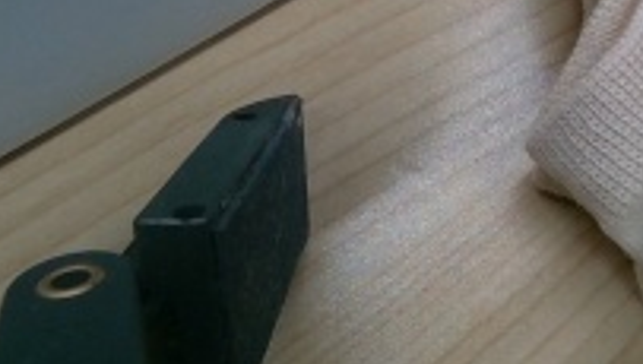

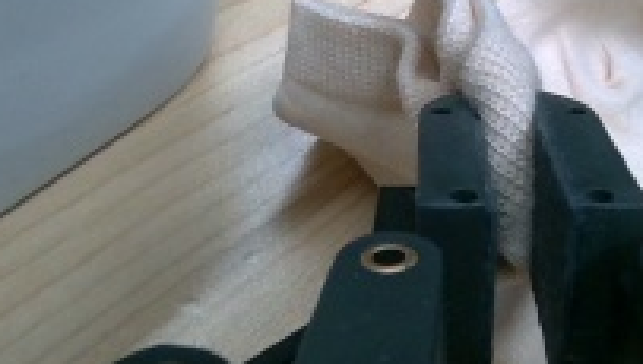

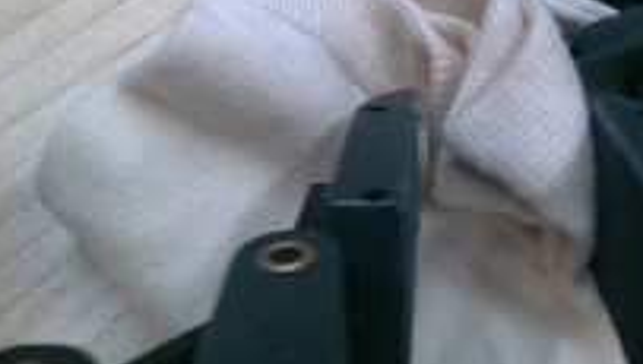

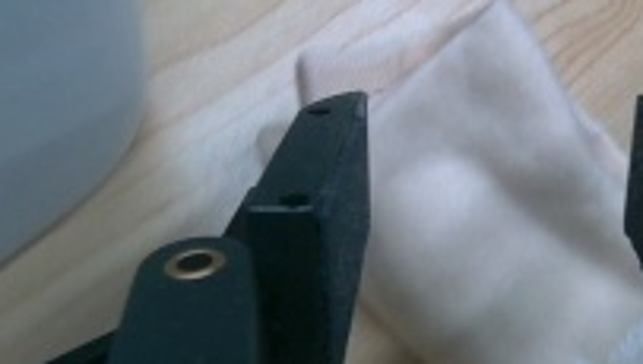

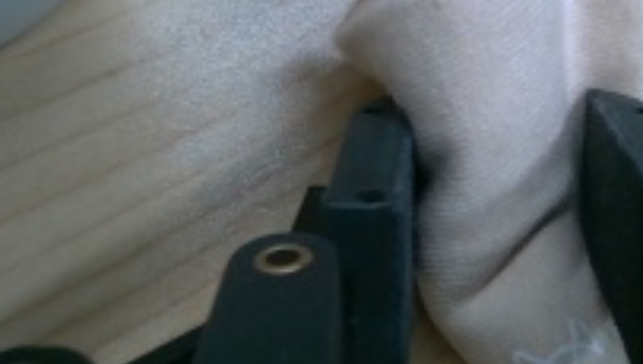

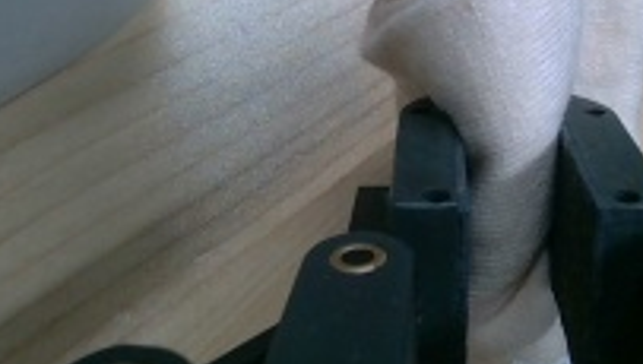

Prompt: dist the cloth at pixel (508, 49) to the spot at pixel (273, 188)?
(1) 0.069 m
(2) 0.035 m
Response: 1

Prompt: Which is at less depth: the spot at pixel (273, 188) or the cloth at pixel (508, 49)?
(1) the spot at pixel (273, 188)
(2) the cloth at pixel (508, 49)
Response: 2

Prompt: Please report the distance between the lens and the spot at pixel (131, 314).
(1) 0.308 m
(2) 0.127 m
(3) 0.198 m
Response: 2

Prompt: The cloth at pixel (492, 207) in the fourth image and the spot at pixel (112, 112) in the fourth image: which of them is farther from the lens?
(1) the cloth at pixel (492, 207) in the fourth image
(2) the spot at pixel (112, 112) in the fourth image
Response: 2

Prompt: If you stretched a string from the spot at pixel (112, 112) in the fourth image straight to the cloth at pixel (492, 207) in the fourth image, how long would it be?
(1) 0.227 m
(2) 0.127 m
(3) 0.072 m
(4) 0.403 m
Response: 3

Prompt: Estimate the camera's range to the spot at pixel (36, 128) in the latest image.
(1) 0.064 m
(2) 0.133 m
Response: 2

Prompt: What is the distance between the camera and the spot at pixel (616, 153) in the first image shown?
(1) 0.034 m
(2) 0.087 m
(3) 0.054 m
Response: 2

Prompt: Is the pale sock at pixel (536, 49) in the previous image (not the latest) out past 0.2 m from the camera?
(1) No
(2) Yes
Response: 1

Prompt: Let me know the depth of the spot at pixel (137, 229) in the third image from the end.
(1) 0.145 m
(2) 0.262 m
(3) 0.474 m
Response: 1

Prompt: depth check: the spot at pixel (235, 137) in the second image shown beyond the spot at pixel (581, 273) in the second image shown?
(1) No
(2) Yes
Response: 2

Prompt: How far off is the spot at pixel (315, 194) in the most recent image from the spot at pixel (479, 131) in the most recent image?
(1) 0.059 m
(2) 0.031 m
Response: 1

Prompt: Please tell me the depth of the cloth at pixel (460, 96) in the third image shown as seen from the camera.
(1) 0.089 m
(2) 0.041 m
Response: 1

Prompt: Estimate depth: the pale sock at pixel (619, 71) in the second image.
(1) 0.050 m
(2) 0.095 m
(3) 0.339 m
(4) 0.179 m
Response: 4

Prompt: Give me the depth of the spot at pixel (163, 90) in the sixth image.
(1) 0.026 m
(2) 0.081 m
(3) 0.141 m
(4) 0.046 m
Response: 3

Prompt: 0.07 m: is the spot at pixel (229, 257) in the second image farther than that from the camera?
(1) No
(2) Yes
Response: 2

